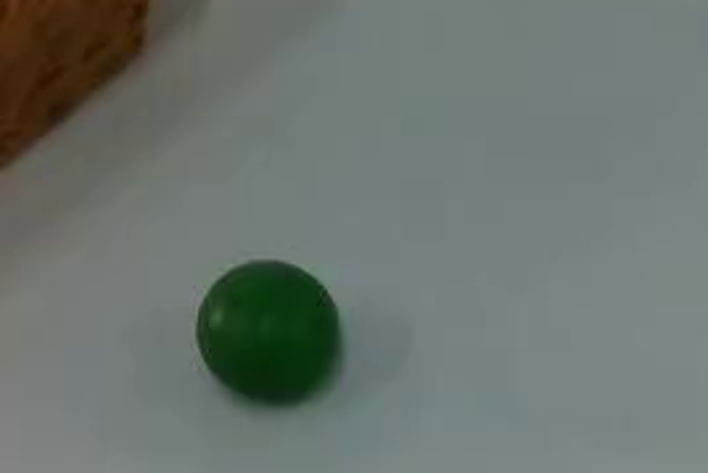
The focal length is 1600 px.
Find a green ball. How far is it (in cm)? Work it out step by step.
Location: (268, 331)
Edge pixels: (196, 332), (342, 332)
Size in the image = 342 − 196 = 146 px
Physical size ≈ 4.4 cm
Distance = focal length × physical size ÷ size in the image = 1600 × 4.4 ÷ 146 = 48.2 cm
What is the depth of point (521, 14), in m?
0.639
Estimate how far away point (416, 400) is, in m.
0.515
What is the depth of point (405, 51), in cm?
62.7
